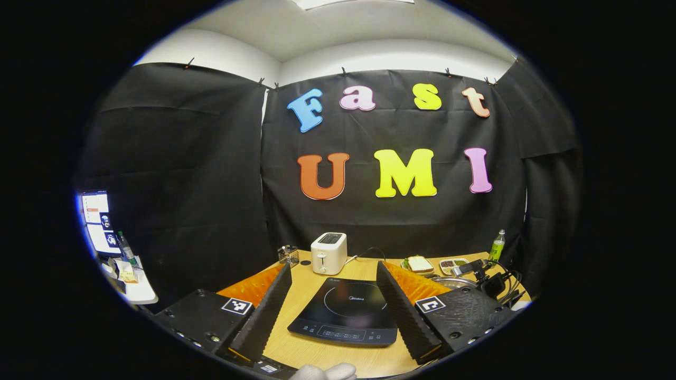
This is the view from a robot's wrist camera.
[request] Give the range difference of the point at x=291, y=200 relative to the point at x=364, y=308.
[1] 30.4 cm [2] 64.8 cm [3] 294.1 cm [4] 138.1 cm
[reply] 2
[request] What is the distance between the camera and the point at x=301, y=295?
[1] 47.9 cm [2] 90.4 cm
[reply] 1
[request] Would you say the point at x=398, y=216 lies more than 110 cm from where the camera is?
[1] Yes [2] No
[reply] 2
